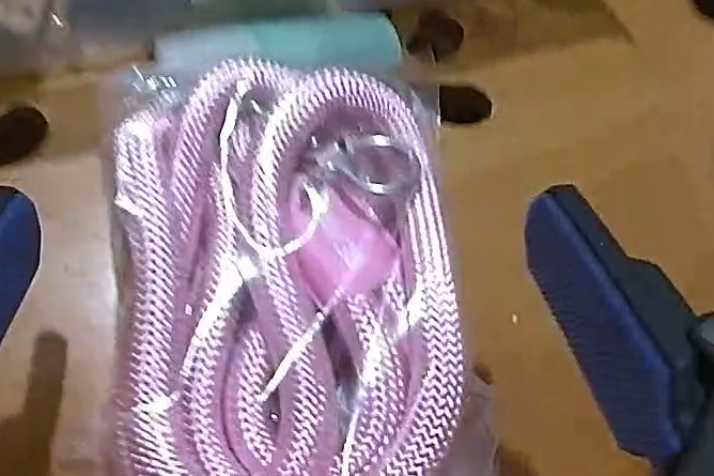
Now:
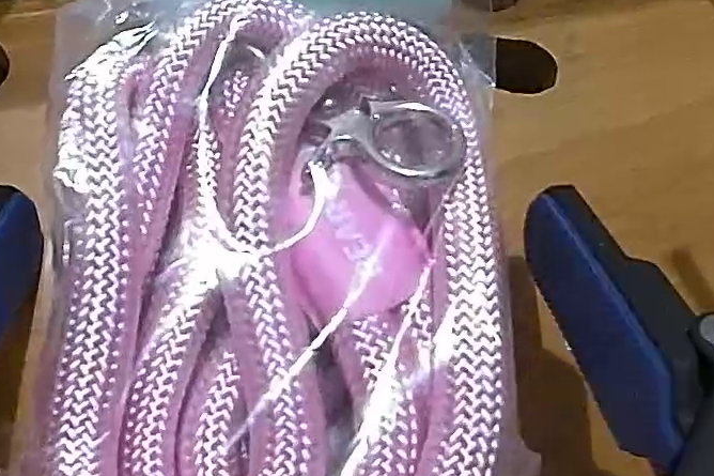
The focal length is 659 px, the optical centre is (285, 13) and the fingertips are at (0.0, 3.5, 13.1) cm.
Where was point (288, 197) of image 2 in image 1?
[290, 213]
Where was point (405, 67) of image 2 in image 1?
[370, 111]
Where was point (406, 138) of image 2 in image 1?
[374, 163]
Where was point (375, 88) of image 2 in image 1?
[348, 128]
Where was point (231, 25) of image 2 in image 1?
[237, 88]
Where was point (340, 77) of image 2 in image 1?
[321, 121]
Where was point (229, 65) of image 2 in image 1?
[238, 118]
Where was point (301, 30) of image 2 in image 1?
[290, 87]
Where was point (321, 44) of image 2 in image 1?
[306, 97]
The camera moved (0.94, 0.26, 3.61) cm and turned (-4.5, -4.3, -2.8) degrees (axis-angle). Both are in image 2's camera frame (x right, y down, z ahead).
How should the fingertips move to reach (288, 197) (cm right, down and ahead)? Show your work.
Same point in image 1: (290, 213)
Lens distortion: small
Without the rotation = (290, 213) rotated by (4.5, 4.3, 2.8) degrees = (331, 159)
Shift in x = 331 - 288 = 43 px
Pixels from centre = 331 - 285 = 46 px
Depth = (focal length · move right - pixels from centre · move ahead) / shift = (659 · 0.94 - 46 · 3.61) / 43 = (619.46 - 166.06) / 43 = 453.4 / 43 = 10.5 cm
Right of the camera = (x - centre x) · depth / focal length = (288 - 285) · 10.5 / 659 = 0.0 cm
Down from the camera = (y - centre y) · depth / focal length = (197 - 13) · 10.5 / 659 = 2.9 cm
Offset = (right, down, depth) - fingertips = (0.0, 2.9, 10.5) - (0.0, 3.5, 13.1) = (0.0, -0.6, -2.6) cm
Would closing now pinch that exact spot? maybe
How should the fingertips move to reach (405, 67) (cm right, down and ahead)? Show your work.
Same point in image 1: (370, 111)
Lens distortion: too large to triangulate
Depth ≈ 12.2 cm
Right of the camera = (x - centre x) · depth / focal length = (405 - 285) · 12.2 / 659 = 2.2 cm
Down from the camera = (y - centre y) · depth / focal length = (67 - 13) · 12.2 / 659 = 1.0 cm
Offset = (right, down, depth) - fingertips = (2.2, 1.0, 12.2) - (0.0, 3.5, 13.1) = (2.2, -2.5, -0.9) cm
Would closing now pinch that exact spot? no
